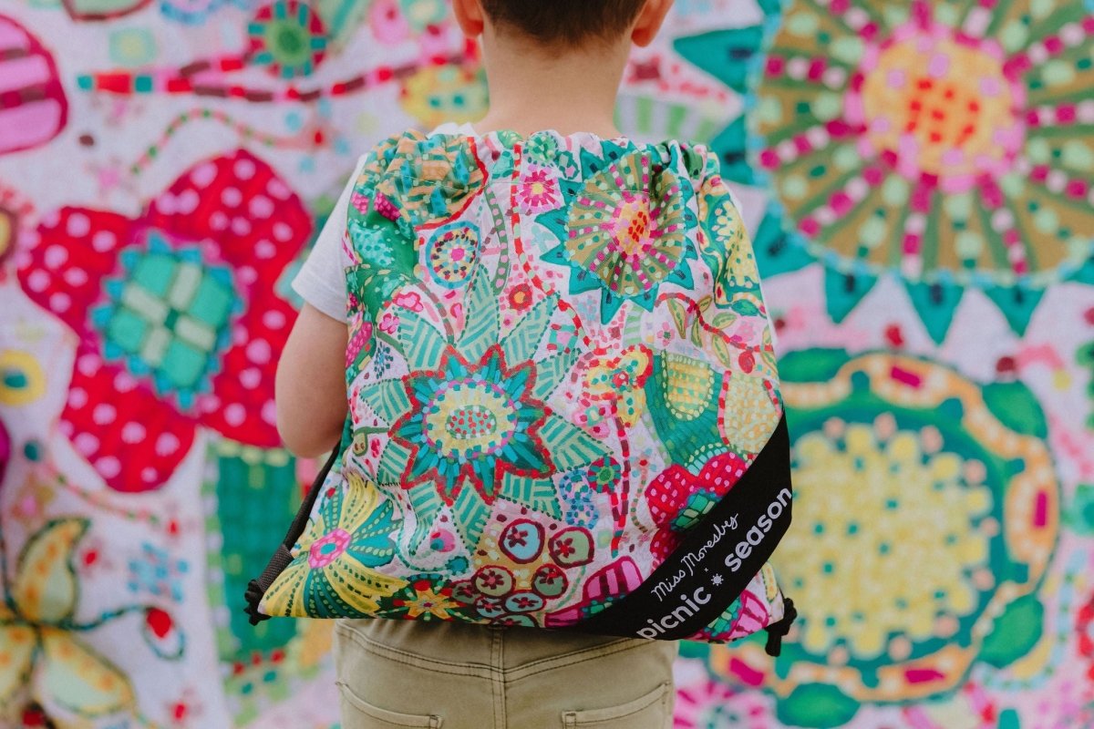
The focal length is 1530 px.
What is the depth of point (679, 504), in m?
1.186
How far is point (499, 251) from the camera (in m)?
1.179
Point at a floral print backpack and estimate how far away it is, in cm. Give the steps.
Pixel: (549, 398)
Opposite edges: (531, 625), (567, 136)
Size in pixels = sqrt((567 - 531)^2 + (625 - 136)^2) = 490 px
Physical size ≈ 38.0 cm
Distance from the camera = focal length * physical size / size in pixels = 1530 * 38.0 / 490 = 118.7 cm
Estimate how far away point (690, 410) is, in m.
1.187
